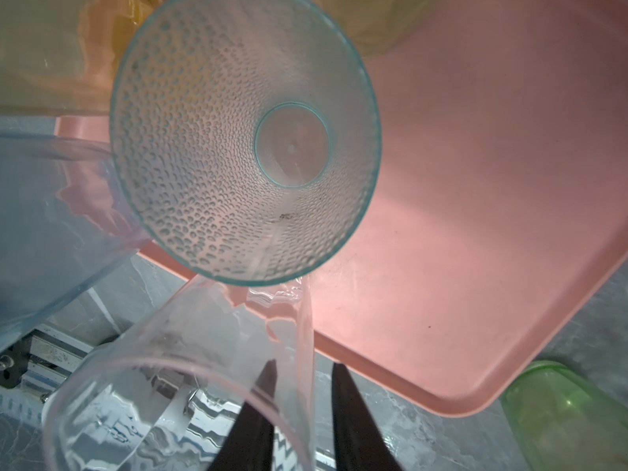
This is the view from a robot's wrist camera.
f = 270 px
The correct sideways move for the gripper to avoid the faceted green tumbler near (574,430) is to the left.
In image coordinates, the salmon-pink plastic tray near (516,202) lies on the following side of the gripper: right.
For the salmon-pink plastic tray near (516,202) versus the faceted green tumbler near (574,430) in the camera frame, the vertical direction is up.
